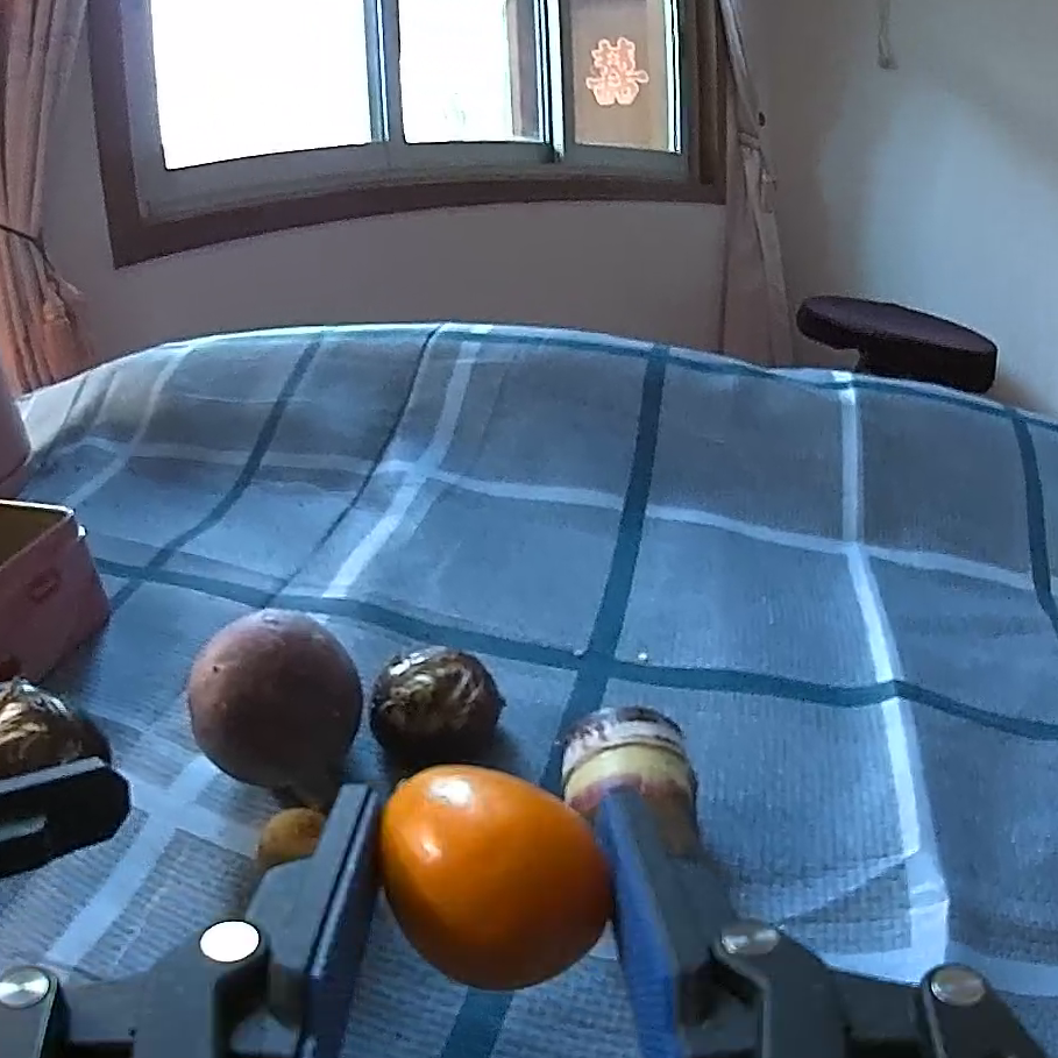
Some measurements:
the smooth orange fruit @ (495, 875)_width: 3.2 cm
